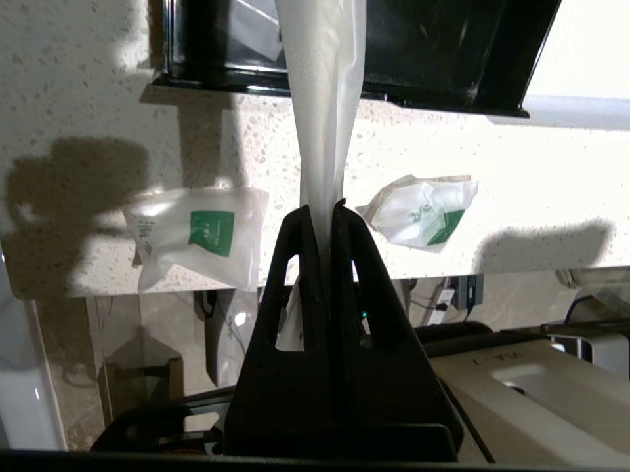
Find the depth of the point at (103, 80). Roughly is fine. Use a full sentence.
The point at (103, 80) is at a depth of 23 cm.
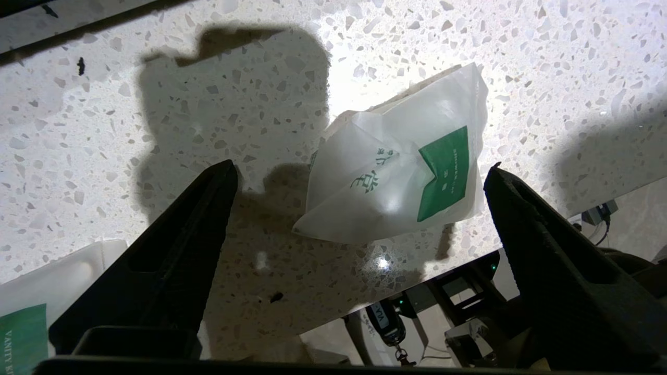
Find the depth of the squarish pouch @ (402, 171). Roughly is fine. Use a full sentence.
The squarish pouch @ (402, 171) is at a depth of 12 cm.
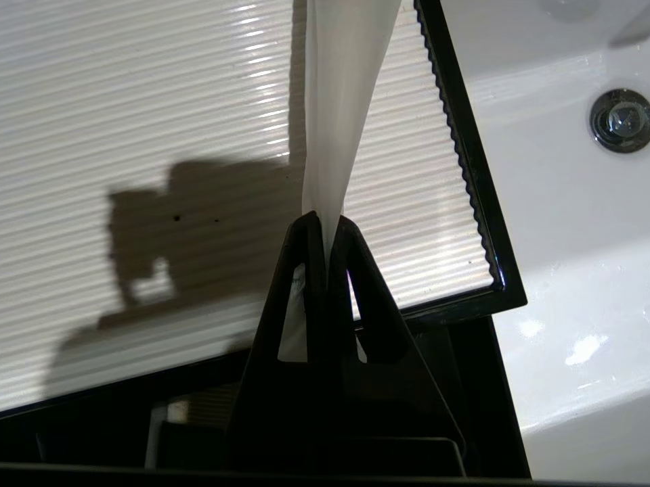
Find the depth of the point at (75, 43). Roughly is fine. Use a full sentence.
The point at (75, 43) is at a depth of 17 cm.
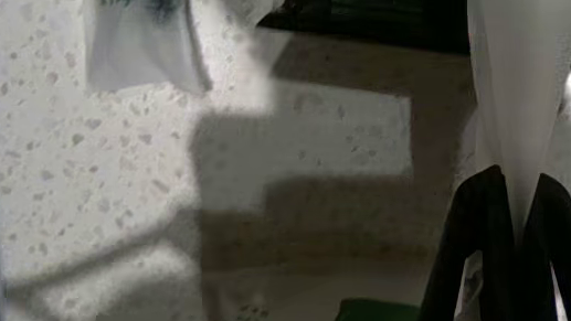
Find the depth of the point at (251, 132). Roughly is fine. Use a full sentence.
The point at (251, 132) is at a depth of 23 cm.
